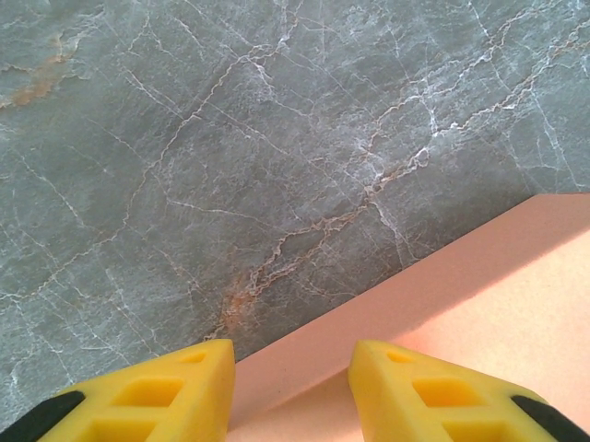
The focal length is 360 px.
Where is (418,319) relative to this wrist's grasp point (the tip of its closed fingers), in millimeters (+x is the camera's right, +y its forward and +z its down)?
(34, 4, -8)

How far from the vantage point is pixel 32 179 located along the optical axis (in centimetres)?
12.0

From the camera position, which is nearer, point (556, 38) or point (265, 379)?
point (265, 379)

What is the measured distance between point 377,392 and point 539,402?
0.028 m

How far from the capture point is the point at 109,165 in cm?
12.2

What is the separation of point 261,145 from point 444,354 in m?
0.085

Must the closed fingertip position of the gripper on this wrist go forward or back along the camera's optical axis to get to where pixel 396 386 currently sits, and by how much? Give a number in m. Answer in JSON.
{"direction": "back", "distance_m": 0.027}

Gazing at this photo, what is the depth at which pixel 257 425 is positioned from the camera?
96 mm

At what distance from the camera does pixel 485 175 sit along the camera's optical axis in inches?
5.23

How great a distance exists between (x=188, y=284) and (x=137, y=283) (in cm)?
1.7

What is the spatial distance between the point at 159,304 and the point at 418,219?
9.8 cm

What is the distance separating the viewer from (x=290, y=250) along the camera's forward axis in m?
0.129

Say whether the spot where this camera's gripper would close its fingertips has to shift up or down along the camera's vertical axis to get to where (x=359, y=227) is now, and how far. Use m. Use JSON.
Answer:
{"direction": "up", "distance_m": 0.033}

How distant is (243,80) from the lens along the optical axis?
0.123 metres

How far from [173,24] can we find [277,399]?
12.2 cm

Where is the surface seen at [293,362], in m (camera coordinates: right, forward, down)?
(0.001, 0.112, 0.044)

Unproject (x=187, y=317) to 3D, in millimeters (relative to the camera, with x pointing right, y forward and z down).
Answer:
(-36, 128, 34)

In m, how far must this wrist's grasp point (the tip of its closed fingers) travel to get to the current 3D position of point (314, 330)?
0.032

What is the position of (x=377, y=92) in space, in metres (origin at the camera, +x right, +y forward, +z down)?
(0.031, 0.127, -0.046)

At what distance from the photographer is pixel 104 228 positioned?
12.4cm

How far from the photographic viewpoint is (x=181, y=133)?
0.404 feet

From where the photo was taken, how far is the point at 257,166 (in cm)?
12.6

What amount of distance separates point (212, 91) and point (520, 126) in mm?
112
